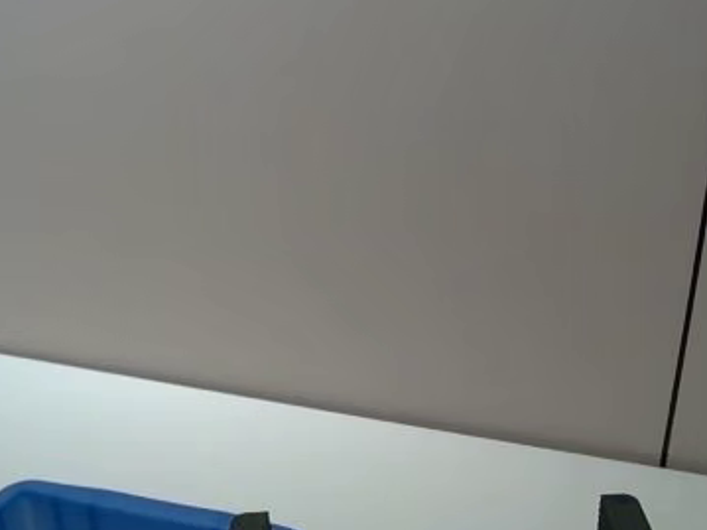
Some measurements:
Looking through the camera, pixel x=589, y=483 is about fifty-four centimetres away.
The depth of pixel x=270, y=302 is sixty-five centimetres.
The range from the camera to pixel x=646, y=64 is fifty centimetres.
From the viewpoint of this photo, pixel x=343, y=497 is fifty-three centimetres away.
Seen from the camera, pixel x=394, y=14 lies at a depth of fifty-five centimetres.
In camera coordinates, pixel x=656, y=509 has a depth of fifty-one centimetres.
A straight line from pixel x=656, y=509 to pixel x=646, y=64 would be thirty centimetres long.
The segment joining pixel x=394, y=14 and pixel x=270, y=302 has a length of twenty-five centimetres.
